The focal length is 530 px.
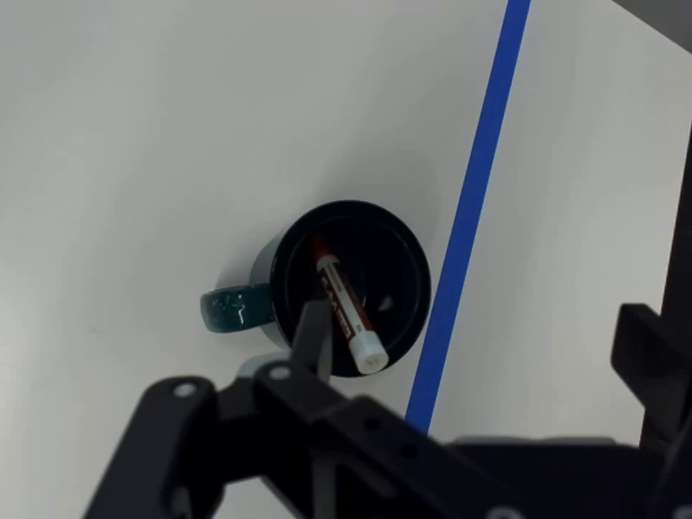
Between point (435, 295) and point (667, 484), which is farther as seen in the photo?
point (435, 295)

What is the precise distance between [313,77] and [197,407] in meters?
0.349

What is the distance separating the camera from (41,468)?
0.331 meters

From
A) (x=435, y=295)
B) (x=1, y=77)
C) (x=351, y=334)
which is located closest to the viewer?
(x=351, y=334)

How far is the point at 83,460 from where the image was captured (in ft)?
1.112

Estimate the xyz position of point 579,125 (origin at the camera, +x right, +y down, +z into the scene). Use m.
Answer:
(0.227, -0.131, 0.505)

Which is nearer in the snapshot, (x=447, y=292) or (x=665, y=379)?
(x=665, y=379)

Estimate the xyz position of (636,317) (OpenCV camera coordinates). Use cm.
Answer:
(8.1, 1.6, 14.3)

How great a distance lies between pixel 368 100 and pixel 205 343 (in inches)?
8.87

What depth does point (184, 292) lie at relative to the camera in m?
0.366

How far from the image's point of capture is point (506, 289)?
18.23 inches

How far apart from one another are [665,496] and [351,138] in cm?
37.1

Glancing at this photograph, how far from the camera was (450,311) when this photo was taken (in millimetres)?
441

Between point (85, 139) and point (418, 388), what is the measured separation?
299mm

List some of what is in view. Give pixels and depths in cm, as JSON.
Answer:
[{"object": "marker", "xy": [347, 298], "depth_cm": 32.6}]

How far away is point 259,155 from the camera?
15.35 inches

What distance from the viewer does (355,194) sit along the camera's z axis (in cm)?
41.6

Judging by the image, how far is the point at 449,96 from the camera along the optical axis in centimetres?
45.3
